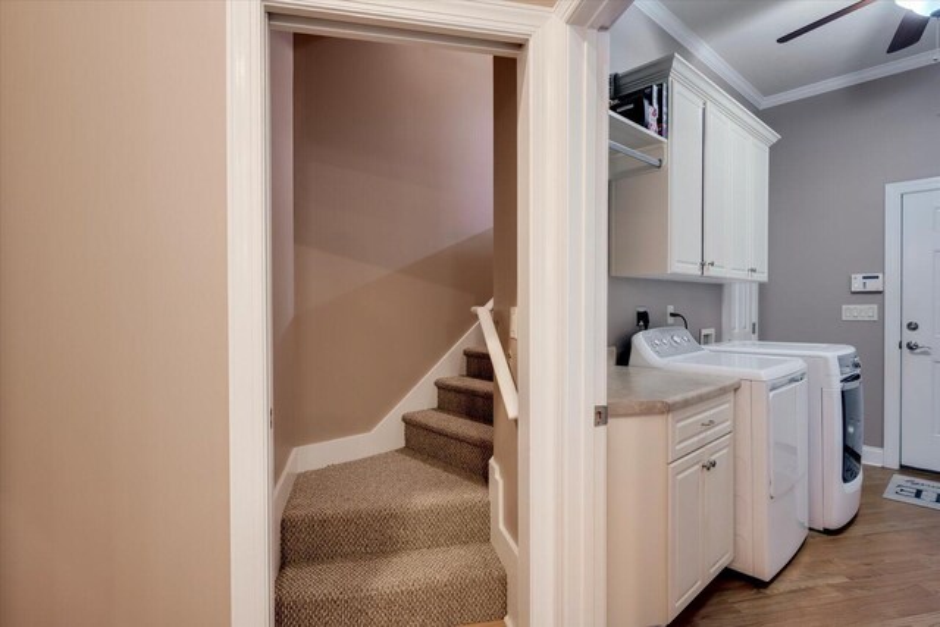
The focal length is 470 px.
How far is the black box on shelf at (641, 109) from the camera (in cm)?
226.8
